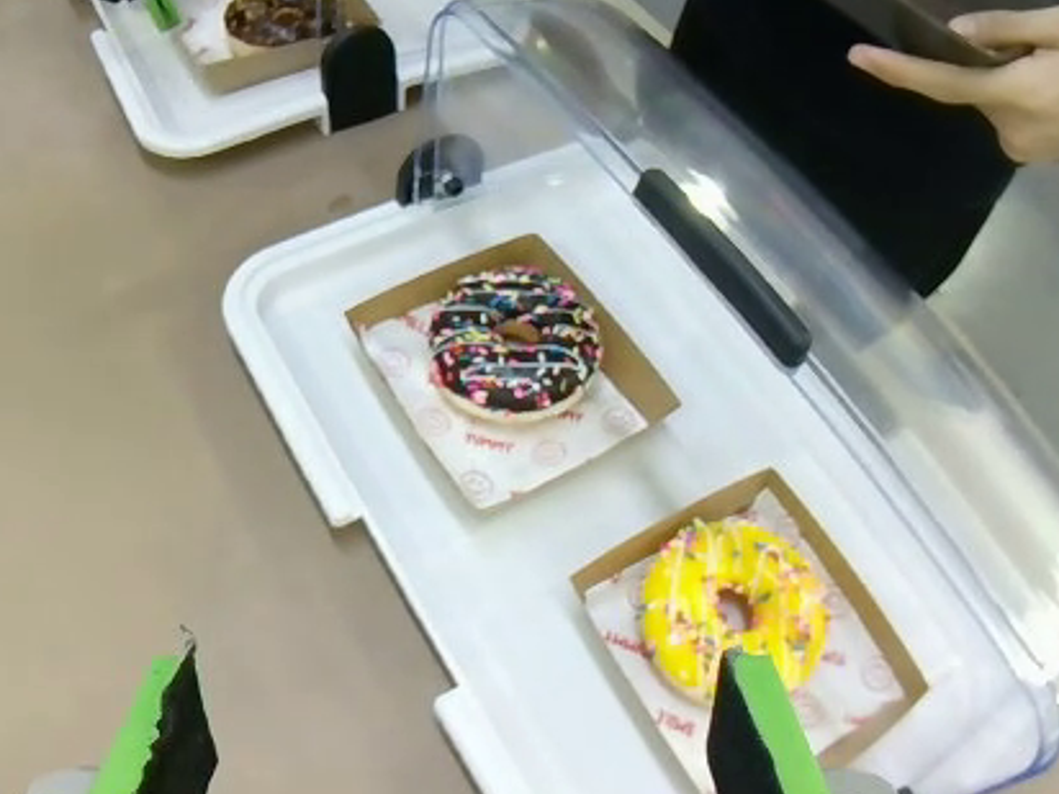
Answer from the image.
Reading the photo right to left like a line of Arabic text, do you come to the yellow donut at pixel x=728, y=564 before or after the photo's centre? Answer: before
Laying a cloth over one half of the frame, left or right, which half leaves the yellow donut at pixel x=728, y=564 covered? Answer: right
